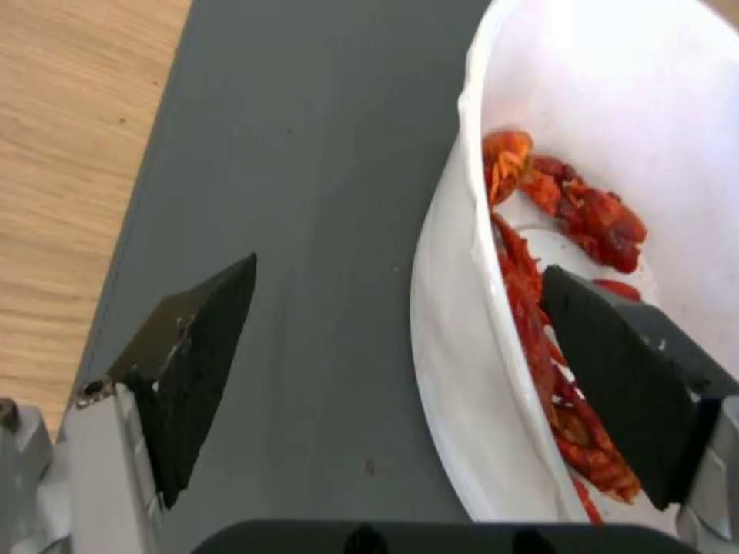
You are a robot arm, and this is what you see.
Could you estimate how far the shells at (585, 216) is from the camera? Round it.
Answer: 22 centimeters.
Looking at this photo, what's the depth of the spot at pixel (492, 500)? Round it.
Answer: 14 centimeters.
